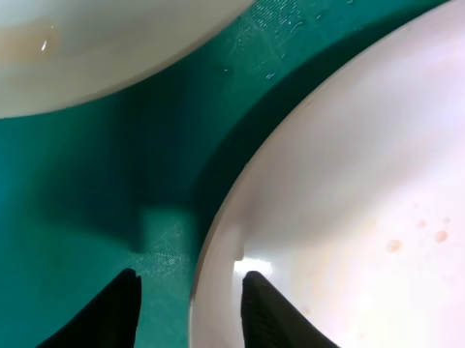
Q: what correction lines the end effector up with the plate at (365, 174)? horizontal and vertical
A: 5.5 centimeters to the right / 3.0 centimeters up.
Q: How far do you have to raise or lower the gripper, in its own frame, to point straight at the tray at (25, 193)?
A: 2.3 centimeters up.
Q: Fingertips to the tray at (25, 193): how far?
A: Around 5.9 centimeters.
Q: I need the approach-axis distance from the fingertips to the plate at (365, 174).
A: Around 1.6 centimeters.
